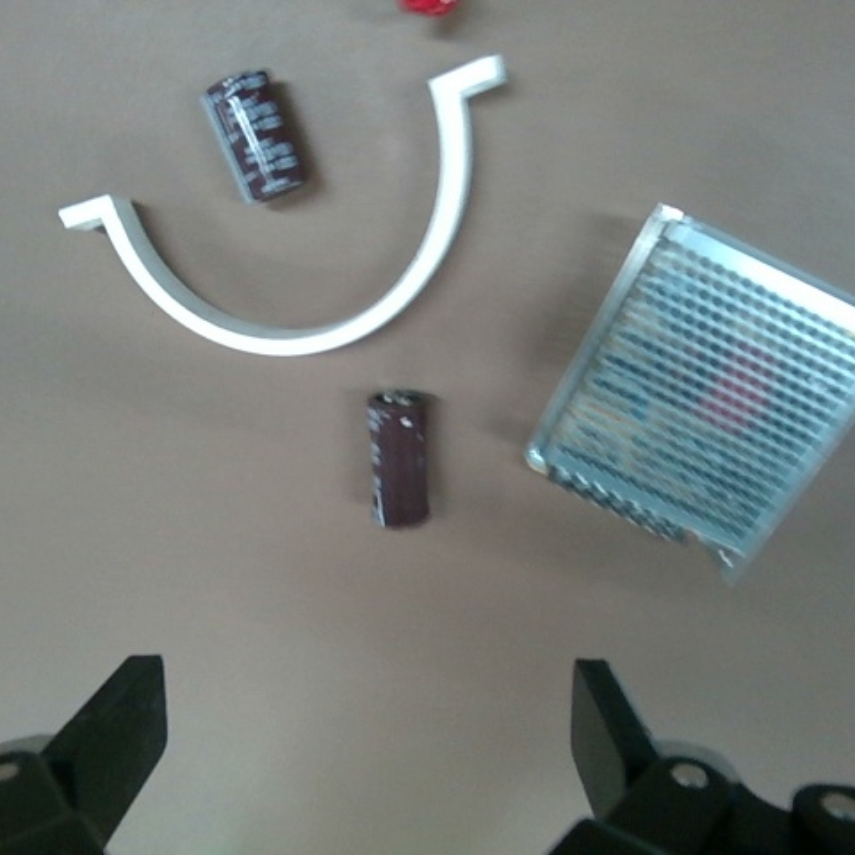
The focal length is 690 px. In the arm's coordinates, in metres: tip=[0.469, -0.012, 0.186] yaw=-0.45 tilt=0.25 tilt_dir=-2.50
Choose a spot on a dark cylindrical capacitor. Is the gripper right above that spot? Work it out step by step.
Dark cylindrical capacitor: at (396, 414)
Spot straight below the gripper: (434, 445)
Offset right in the image ≈ -0.015 m
Offset up in the image ≈ 0.023 m
Image right, in the arm's axes = (cos(yaw), sin(yaw)) = (cos(-0.45), sin(-0.45)) = (0.900, -0.435)
Image up, in the arm's axes = (-sin(yaw), cos(yaw)) = (0.435, 0.900)
Move = offset right × image right + offset up × image up = -0.015 × (0.900, -0.435) + 0.023 × (0.435, 0.900) = (-0.003, 0.027) m
New position = tip + move = (0.469, -0.012) + (-0.003, 0.027) = (0.466, 0.015) m
Distance to move = √((-0.003)² + 0.027²) = 0.027 m
Lined up (within 0.02 m)? 0.027 ≥ 0.02, so no
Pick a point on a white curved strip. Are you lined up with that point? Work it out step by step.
White curved strip: at (451, 89)
Spot straight below the gripper: (434, 445)
Offset right in the image ≈ 0.010 m
Offset up in the image ≈ 0.156 m
Image right, in the arm's axes = (cos(yaw), sin(yaw)) = (cos(-0.45), sin(-0.45)) = (0.900, -0.435)
Image up, in the arm's axes = (-sin(yaw), cos(yaw)) = (0.435, 0.900)
Move = offset right × image right + offset up × image up = 0.010 × (0.900, -0.435) + 0.156 × (0.435, 0.900) = (0.077, 0.136) m
New position = tip + move = (0.469, -0.012) + (0.077, 0.136) = (0.546, 0.124) m
Distance to move = √(0.077² + 0.136²) = 0.156 m
Lined up (within 0.02 m)? 0.156 ≥ 0.02, so no
